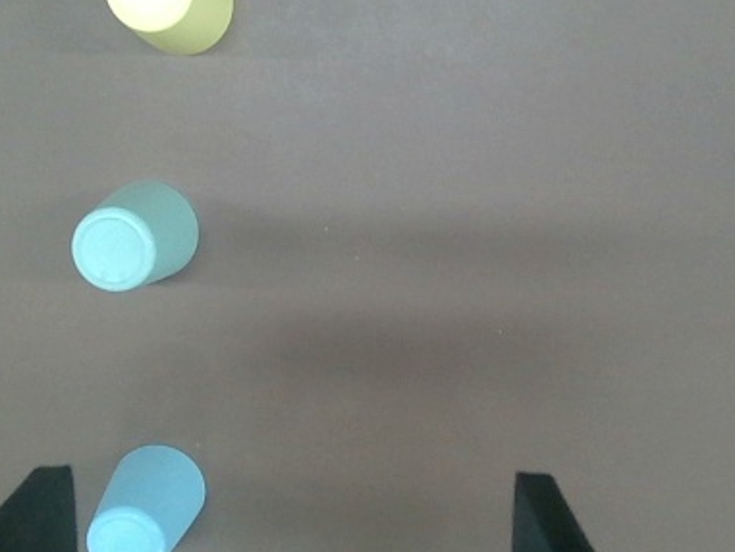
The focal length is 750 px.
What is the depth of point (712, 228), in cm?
55.4
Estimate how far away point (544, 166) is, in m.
0.552
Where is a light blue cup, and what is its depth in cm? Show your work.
Position in the image: (149, 504)
Endpoints: (107, 488), (181, 538)
Apparent size = √((181 - 107)² + (538 - 488)²) = 89 px
Real size ≈ 6.4 cm
Depth = focal length · real size / apparent size = 750 · 6.4 / 89 = 53.9 cm
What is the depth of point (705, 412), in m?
0.574
